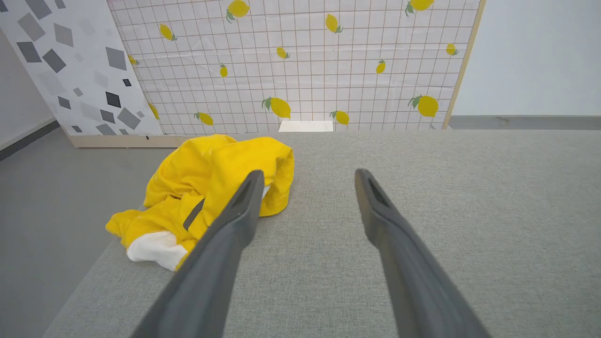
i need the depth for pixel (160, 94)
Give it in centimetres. Depth: 95.4 centimetres.
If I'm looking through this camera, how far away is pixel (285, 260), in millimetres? Its depth is about 235 millimetres.
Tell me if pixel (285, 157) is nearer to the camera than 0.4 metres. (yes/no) yes
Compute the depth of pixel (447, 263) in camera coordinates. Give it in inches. That's 8.6 inches.
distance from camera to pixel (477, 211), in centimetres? Close to 26.3 centimetres.
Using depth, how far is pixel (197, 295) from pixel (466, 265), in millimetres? It comes to 256 millimetres.
